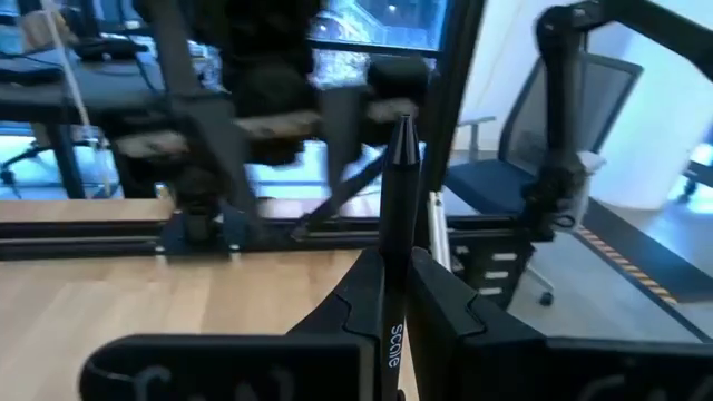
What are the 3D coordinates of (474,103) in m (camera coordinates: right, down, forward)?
(0.909, -0.806, 2.861)

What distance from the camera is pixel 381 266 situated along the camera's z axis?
89mm

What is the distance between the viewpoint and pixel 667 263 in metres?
2.13

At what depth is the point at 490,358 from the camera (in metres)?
0.05

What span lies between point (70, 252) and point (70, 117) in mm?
325

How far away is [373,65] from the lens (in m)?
0.21

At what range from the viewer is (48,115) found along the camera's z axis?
69.6cm

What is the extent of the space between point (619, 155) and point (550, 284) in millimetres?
1535

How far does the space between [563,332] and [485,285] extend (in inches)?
46.35

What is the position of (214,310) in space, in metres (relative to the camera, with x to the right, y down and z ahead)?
(-0.194, 0.141, 0.480)

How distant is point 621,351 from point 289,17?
207 millimetres

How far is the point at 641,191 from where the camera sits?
272.7 centimetres

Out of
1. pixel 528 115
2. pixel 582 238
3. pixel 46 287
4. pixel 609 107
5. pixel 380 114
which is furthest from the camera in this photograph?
pixel 582 238

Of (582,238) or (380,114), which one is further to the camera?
(582,238)

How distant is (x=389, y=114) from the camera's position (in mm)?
228

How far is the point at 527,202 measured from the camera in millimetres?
698

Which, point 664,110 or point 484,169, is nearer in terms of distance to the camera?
point 484,169

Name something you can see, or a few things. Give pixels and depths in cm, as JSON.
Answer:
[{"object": "black pen", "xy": [398, 201], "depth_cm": 9.1}]
